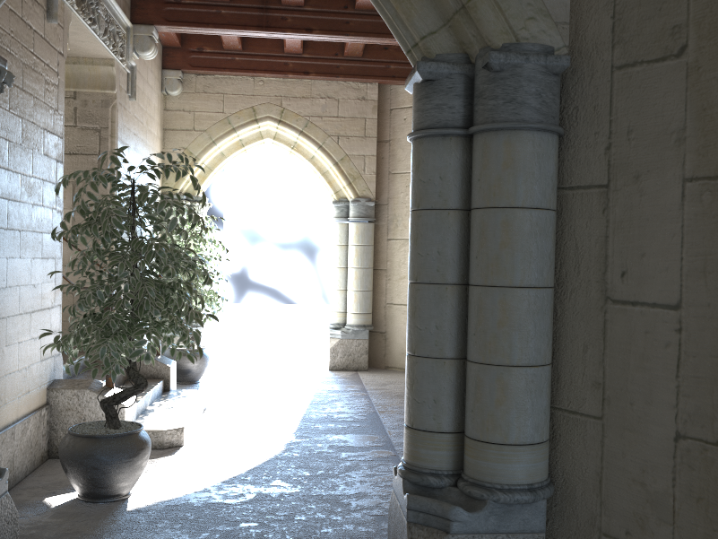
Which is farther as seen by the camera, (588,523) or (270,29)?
(270,29)

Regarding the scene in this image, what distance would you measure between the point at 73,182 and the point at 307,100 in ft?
9.42

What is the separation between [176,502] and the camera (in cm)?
363

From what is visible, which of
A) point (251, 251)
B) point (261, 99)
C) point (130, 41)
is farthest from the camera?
point (251, 251)

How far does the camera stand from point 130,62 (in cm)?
622

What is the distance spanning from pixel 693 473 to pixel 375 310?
6.39 m

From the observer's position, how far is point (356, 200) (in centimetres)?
810

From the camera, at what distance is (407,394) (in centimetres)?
256

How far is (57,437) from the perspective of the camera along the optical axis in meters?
4.38

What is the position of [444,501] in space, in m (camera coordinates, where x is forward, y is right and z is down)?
(2.35, 0.25, 0.69)

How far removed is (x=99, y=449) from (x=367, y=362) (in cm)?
476

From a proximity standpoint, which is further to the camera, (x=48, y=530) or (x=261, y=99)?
(x=261, y=99)

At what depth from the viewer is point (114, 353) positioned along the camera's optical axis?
3532 millimetres

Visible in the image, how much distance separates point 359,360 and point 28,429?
441 cm

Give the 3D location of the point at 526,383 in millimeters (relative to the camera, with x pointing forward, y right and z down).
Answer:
(2313, 493, 335)

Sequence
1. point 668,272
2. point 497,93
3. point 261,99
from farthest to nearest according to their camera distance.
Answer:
1. point 261,99
2. point 497,93
3. point 668,272

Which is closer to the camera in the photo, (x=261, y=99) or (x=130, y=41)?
(x=130, y=41)

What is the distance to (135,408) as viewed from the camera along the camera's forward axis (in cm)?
470

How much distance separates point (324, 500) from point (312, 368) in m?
4.58

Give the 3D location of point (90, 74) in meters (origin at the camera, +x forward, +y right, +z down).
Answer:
(5.87, -1.94, -1.41)

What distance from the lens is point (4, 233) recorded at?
371 cm

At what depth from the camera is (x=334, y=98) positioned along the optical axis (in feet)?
26.5

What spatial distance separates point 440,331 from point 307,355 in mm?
6980
